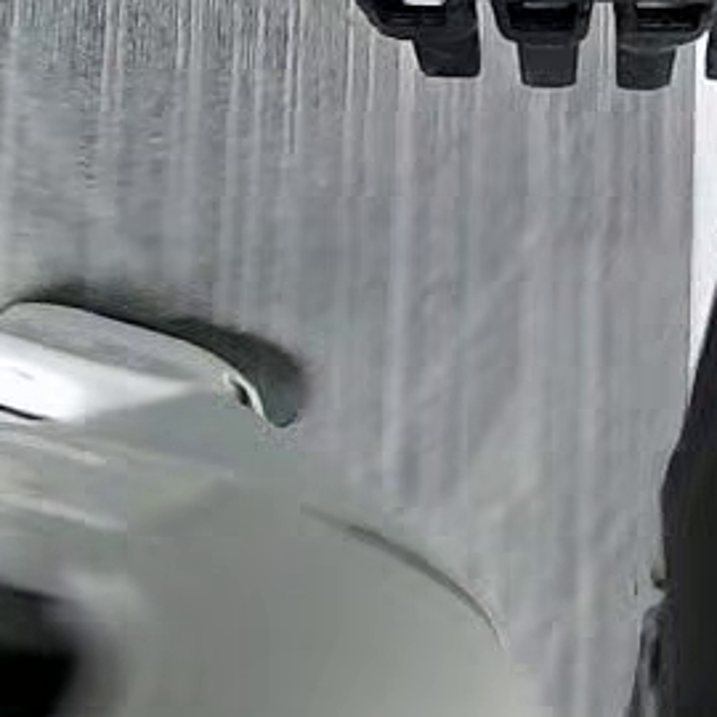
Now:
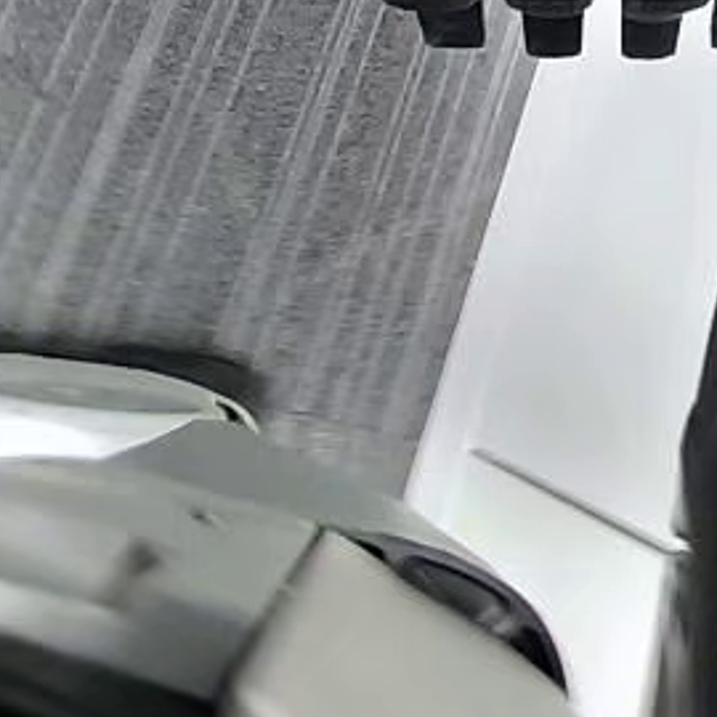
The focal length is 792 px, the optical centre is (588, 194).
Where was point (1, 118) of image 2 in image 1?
[329, 48]
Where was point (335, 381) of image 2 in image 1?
[622, 205]
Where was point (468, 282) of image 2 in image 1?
[695, 104]
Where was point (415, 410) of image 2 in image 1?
[684, 216]
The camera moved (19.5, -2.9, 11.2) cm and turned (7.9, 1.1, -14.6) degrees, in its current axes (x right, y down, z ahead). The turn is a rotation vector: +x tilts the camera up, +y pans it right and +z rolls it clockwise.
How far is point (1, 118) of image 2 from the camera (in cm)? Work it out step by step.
Same point in image 1: (329, 48)
Lens distortion: small
Without the rotation = (329, 48) rotated by (-7.9, -1.1, 14.6) degrees = (349, 96)
Disparity in x = 349 - 1 = 348 px
Pixels from centre = 349 - 588 = -239 px
Depth = (focal length * move right - pixels from centre * move ahead) / disparity = (792 * 19.5 - (-239) * 11.2) / 348 = (15444 - (-2676.8)) / 348 = 18120.8 / 348 = 52.1 cm
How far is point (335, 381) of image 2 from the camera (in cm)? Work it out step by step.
Same point in image 1: (622, 205)
Lens distortion: small
Without the rotation = (622, 205) rotated by (-7.9, -1.1, 14.6) degrees = (589, 320)
Disparity in x = 589 - 335 = 254 px
Pixels from centre = 589 - 588 = 1 px
Depth = (focal length * move right - pixels from centre * move ahead) / disparity = (792 * 19.5 - 1 * 11.2) / 254 = (15444 - 11.2) / 254 = 15432.8 / 254 = 60.8 cm
